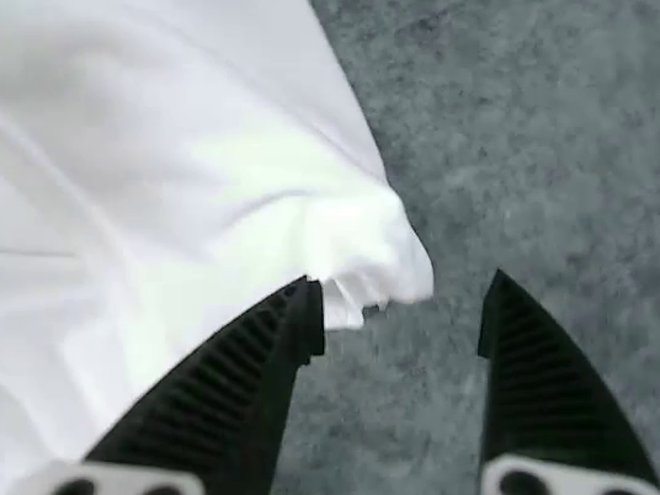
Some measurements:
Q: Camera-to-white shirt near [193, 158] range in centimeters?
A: The distance from the camera to the white shirt near [193, 158] is 17.4 cm.
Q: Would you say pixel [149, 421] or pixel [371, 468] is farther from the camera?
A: Comparing how far pixel [149, 421] and pixel [371, 468] are from the camera, the farther is pixel [371, 468].
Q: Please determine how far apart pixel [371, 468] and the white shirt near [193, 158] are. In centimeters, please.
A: The actual distance between pixel [371, 468] and the white shirt near [193, 158] is close to 14.2 cm.
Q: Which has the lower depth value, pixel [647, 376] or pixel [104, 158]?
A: From the camera's viewpoint, the closer of pixel [647, 376] and pixel [104, 158] is pixel [104, 158].
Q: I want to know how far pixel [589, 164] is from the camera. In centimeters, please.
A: From the viewpoint of this photo, pixel [589, 164] is 17.7 cm away.
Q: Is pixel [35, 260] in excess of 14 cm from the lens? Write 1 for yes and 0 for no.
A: 1
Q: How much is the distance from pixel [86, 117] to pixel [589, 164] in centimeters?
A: The 3D distance between pixel [86, 117] and pixel [589, 164] comes to 15.7 cm.
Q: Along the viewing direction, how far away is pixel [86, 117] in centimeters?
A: The range from the camera to pixel [86, 117] is 17.0 cm.
